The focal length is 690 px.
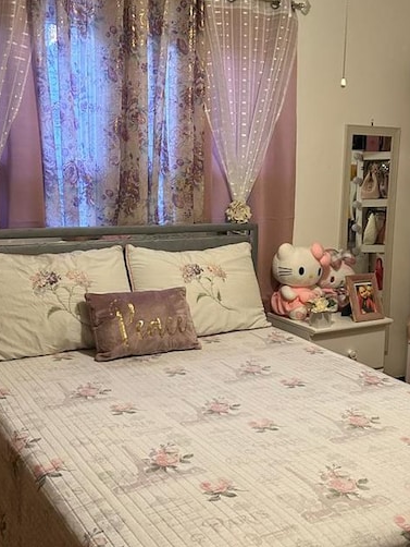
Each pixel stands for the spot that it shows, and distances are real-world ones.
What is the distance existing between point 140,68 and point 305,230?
51.2 inches

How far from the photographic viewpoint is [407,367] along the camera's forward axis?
4.20 meters

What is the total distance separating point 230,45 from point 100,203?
3.23ft

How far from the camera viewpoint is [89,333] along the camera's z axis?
2.81 m

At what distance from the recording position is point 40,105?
2.91 m

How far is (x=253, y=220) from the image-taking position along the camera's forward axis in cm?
354

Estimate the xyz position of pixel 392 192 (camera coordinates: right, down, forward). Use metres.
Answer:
(1.11, -0.48, 4.05)

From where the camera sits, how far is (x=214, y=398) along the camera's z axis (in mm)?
2284

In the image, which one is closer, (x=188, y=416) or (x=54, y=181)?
(x=188, y=416)

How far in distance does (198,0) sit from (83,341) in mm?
1624

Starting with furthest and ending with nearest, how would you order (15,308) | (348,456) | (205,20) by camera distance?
(205,20) > (15,308) > (348,456)

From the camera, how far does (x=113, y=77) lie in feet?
9.99

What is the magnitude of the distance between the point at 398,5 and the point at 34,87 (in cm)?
217

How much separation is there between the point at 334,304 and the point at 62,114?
1573 millimetres

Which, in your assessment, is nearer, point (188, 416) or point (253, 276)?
point (188, 416)

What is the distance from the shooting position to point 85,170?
3.07 m

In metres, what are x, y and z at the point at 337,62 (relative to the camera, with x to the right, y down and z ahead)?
(0.72, -1.14, 3.74)

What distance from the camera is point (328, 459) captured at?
1.81m

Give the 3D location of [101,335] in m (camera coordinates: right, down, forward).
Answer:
(-0.39, 0.24, 2.70)

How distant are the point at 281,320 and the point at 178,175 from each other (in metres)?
0.89

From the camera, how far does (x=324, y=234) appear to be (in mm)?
3878

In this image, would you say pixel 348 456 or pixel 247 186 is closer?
pixel 348 456

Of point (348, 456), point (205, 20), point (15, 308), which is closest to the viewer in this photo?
point (348, 456)
